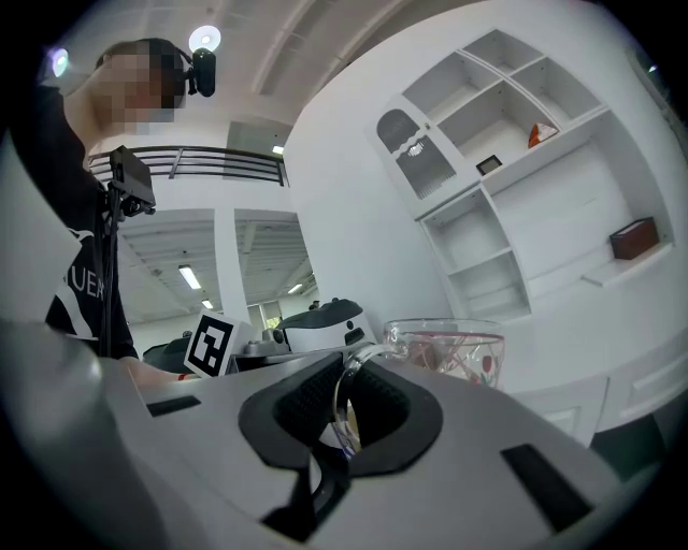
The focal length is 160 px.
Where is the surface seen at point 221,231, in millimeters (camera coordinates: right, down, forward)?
(-1264, -431, 1402)

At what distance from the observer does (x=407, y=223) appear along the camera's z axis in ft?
3.119

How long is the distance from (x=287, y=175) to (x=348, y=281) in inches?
79.79

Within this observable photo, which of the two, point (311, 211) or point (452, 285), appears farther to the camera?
point (311, 211)

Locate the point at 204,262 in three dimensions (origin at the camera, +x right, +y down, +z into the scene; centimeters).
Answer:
(-274.1, -21.3, 258.0)

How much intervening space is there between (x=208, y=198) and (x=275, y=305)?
5636 millimetres

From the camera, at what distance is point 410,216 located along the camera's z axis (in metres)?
0.929

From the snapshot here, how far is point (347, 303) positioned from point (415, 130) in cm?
102.3

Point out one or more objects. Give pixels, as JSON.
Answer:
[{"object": "cup", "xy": [446, 349]}]

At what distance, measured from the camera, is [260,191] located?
186.6cm

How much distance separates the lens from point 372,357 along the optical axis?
0.302 feet

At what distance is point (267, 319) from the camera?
19.837 feet

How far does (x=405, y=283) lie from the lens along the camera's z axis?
1015mm

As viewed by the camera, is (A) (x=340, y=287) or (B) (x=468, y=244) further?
(A) (x=340, y=287)

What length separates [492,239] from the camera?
606 mm

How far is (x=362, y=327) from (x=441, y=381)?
1.005 meters

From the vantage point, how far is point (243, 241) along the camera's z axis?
236.1 cm
